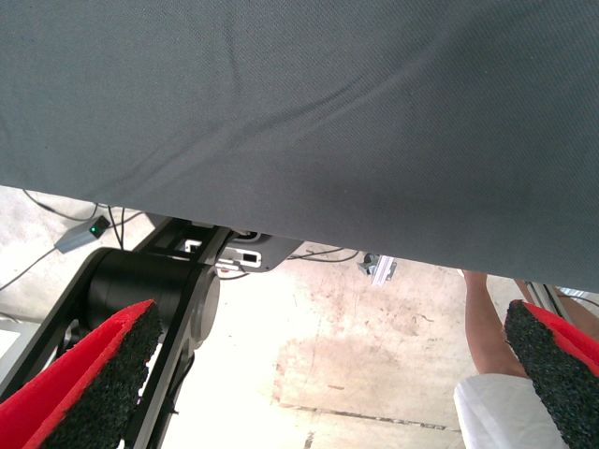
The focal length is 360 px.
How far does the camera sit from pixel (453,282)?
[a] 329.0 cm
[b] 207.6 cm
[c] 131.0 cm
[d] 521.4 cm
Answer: [c]
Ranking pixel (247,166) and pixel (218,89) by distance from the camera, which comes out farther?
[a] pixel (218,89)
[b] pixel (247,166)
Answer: [b]
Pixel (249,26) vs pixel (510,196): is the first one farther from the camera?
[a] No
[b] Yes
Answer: [a]
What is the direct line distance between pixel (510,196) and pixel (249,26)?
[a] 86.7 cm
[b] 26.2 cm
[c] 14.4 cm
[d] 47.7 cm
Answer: [c]
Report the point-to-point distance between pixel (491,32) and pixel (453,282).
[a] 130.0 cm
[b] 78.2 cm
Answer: [a]
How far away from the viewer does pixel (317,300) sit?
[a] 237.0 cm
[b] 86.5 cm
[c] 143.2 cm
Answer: [c]
